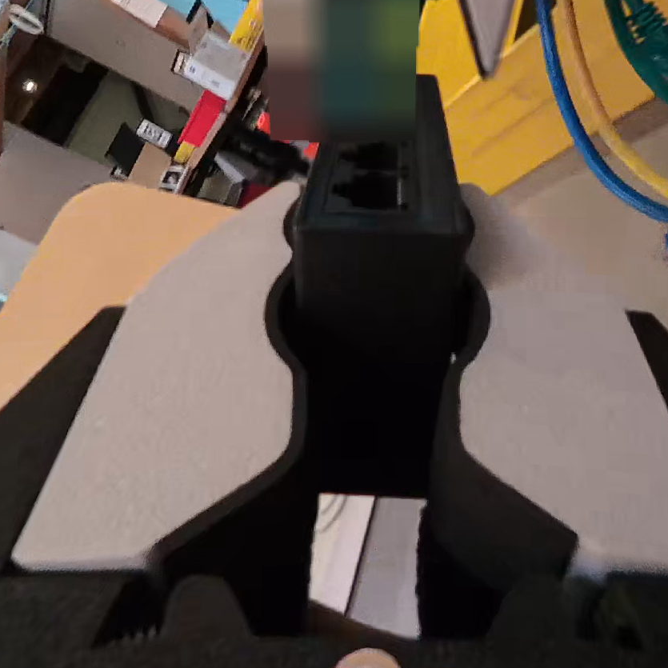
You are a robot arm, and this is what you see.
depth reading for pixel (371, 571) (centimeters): 50.0
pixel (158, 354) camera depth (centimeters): 8.8
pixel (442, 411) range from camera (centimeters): 7.9
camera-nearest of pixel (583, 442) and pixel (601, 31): pixel (583, 442)
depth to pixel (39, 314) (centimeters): 53.1
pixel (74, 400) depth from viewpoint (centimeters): 8.3
